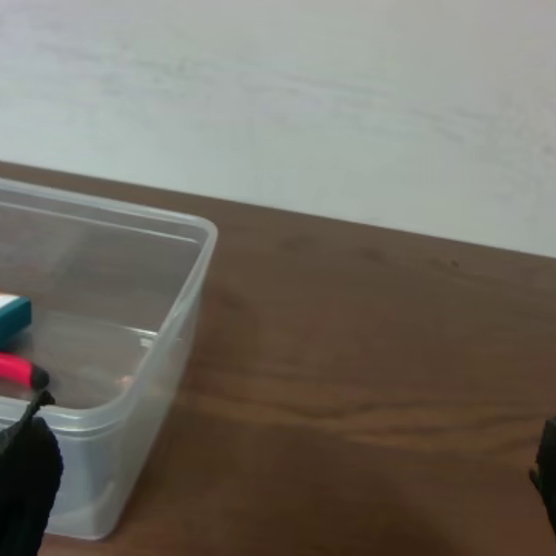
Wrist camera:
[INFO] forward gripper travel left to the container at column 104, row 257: 9.9 inches
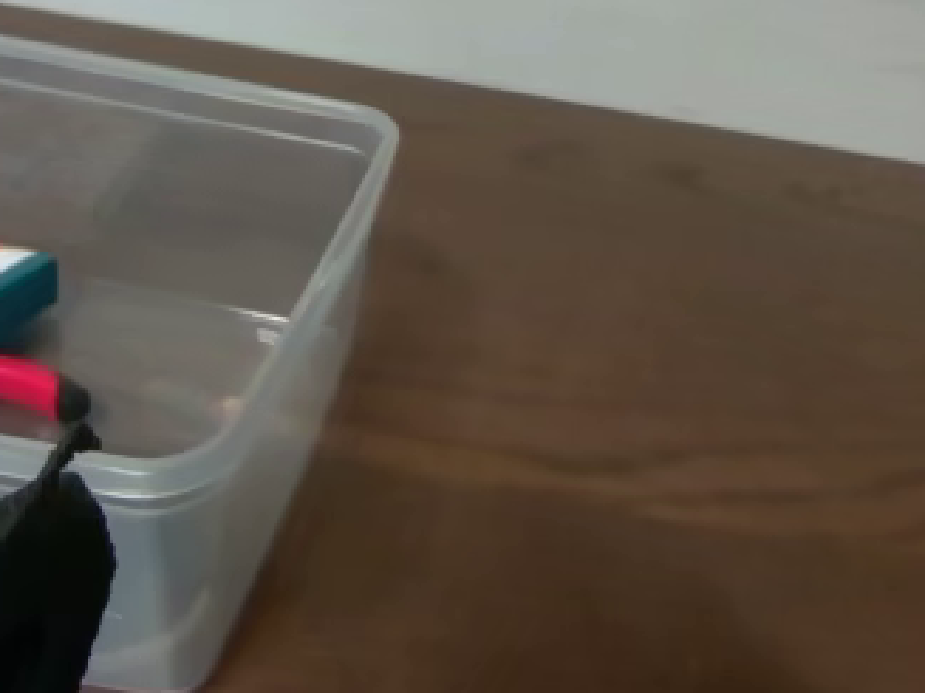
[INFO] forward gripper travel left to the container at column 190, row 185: 9.9 inches
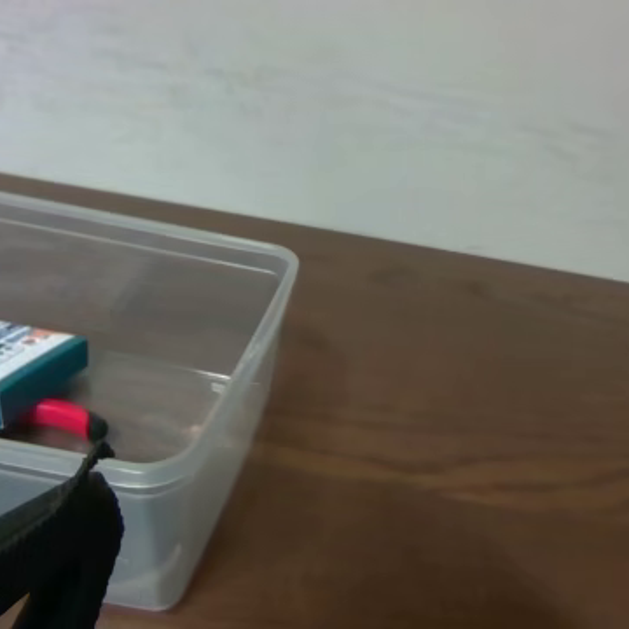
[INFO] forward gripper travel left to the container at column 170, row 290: 9.9 inches
